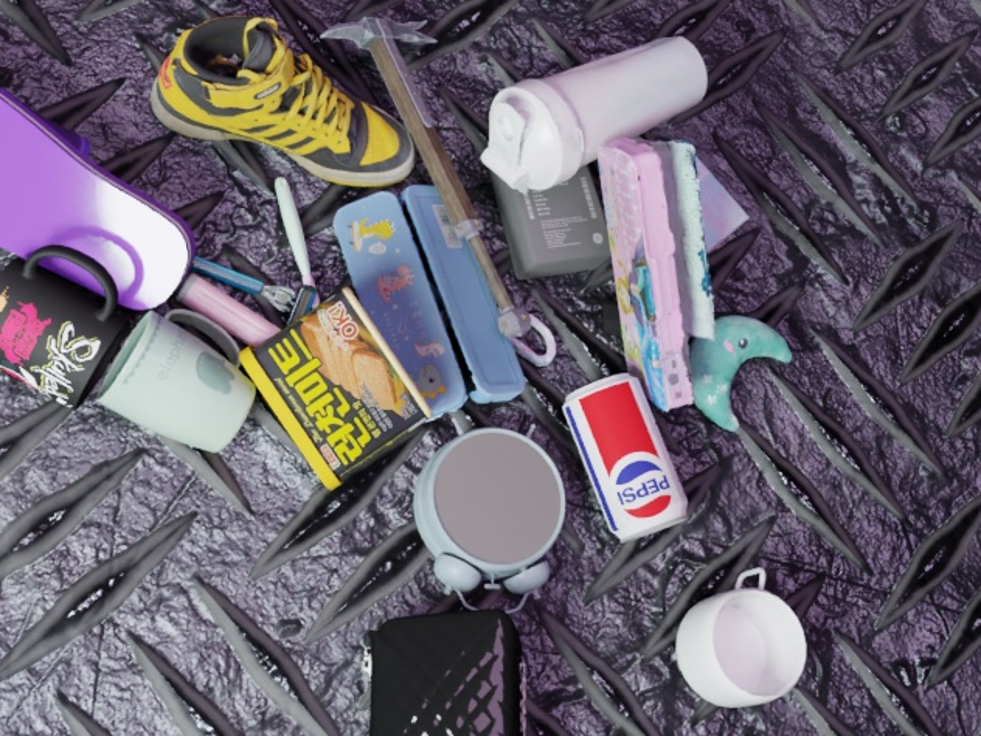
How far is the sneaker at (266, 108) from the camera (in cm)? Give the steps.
Edges: (160, 66), (414, 148)
Actual size across the line of sight: about 22.7 cm
Size in the image = sqrt((414 - 160)^2 + (148 - 66)^2) = 267 px
Focal length: about 1420 px
Distance = focal length * actual size / size in the image = 1420 * 22.7 / 267 = 120.7 cm
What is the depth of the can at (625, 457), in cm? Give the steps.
Edges: (594, 382), (656, 532)
Actual size across the line of sight: about 13.9 cm
Size in the image = sqrt((656 - 594)^2 + (532 - 382)^2) = 162 px
Distance = focal length * actual size / size in the image = 1420 * 13.9 / 162 = 121.8 cm
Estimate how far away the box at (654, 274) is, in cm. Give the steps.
Edges: (641, 139), (679, 409)
Actual size across the line of sight: about 23.4 cm
Size in the image = sqrt((679 - 641)^2 + (409 - 139)^2) = 273 px
Distance = focal length * actual size / size in the image = 1420 * 23.4 / 273 = 121.7 cm
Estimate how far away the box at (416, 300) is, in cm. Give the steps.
Edges: (372, 193), (484, 404)
Actual size across the line of sight: about 20.5 cm
Size in the image = sqrt((484 - 372)^2 + (404 - 193)^2) = 239 px
Distance = focal length * actual size / size in the image = 1420 * 20.5 / 239 = 121.8 cm
